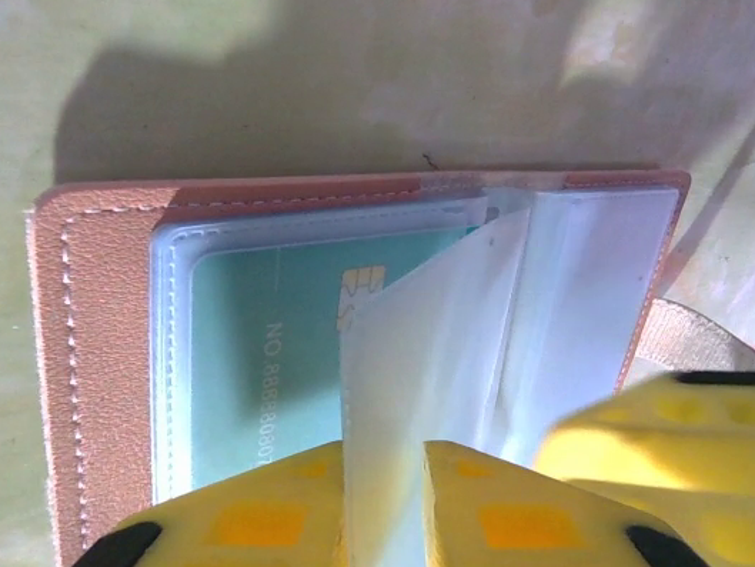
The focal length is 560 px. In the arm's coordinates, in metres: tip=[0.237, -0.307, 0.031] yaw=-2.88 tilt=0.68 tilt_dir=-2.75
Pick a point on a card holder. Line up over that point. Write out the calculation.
Card holder: at (86, 330)
Where the gripper would land: (390, 433)
Error right in the picture ≈ -0.039 m
Error up in the picture ≈ 0.027 m
Picture right, in the arm's axes = (cos(yaw), sin(yaw)) = (cos(-2.88), sin(-2.88)) = (-0.966, -0.259)
Picture up, in the arm's axes = (-sin(yaw), cos(yaw)) = (0.259, -0.966)
Move = error right × picture right + error up × picture up = -0.039 × (-0.966, -0.259) + 0.027 × (0.259, -0.966) = (0.045, -0.016) m
Target = tip + move = (0.237, -0.307) + (0.045, -0.016) = (0.282, -0.323) m
Length of the move = √(0.045² + (-0.016)²) = 0.048 m
Lined up before moving (within 0.02 m)? 0.048 ≥ 0.02, so no
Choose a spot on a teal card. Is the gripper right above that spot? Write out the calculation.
Teal card: at (286, 330)
Where the gripper would land: (390, 433)
Error right in the picture ≈ -0.012 m
Error up in the picture ≈ 0.020 m
Picture right, in the arm's axes = (cos(yaw), sin(yaw)) = (cos(-2.88), sin(-2.88)) = (-0.966, -0.259)
Picture up, in the arm's axes = (-sin(yaw), cos(yaw)) = (0.259, -0.966)
Move = error right × picture right + error up × picture up = -0.012 × (-0.966, -0.259) + 0.020 × (0.259, -0.966) = (0.017, -0.016) m
Target = tip + move = (0.237, -0.307) + (0.017, -0.016) = (0.254, -0.323) m
Length of the move = √(0.017² + (-0.016)²) = 0.023 m
Lined up (within 0.02 m)? 0.023 ≥ 0.02, so no
